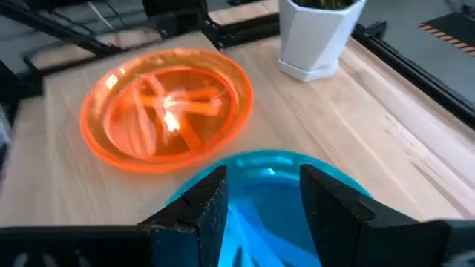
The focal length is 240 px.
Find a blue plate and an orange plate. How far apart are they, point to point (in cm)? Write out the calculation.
Blue plate: at (268, 236), depth ~ 16.2 cm
Orange plate: at (165, 111), depth ~ 23.5 cm
Gap across the image ~ 12.9 cm
Depth gap = 23.5 - 16.2 = 7.3 cm
Total distance = sqrt(gap across the image**2 + depth gap**2) = sqrt(12.9**2 + 7.3**2) = 14.8 cm
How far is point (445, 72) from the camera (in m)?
1.87
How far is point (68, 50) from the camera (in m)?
0.56
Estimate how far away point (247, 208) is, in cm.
17.1
